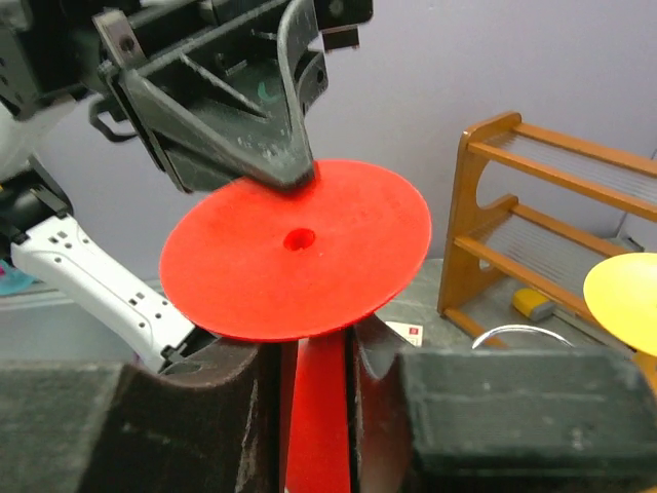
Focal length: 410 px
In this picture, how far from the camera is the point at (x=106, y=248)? 0.709 m.
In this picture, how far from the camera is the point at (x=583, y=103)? 0.642 m.
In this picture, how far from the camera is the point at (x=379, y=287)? 0.092 m.
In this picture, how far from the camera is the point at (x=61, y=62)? 0.239 m.
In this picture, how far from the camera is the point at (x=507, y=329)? 0.592 m.
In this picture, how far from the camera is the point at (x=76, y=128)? 0.584 m.
